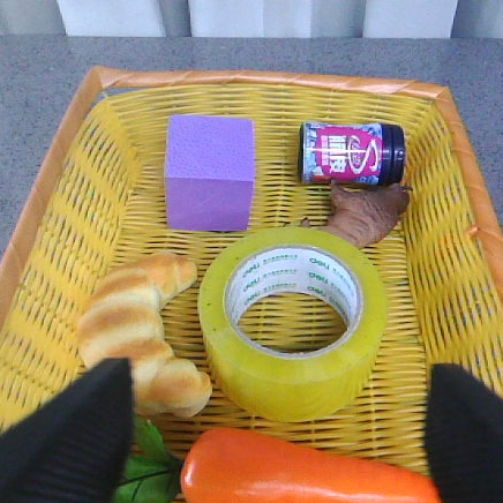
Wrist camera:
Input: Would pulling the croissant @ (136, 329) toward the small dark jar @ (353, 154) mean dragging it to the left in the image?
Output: no
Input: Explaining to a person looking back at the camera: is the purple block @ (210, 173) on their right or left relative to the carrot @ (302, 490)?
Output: right
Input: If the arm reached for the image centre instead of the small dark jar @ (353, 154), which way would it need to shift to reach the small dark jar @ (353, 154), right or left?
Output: right
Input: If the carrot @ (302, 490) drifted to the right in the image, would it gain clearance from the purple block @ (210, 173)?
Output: yes
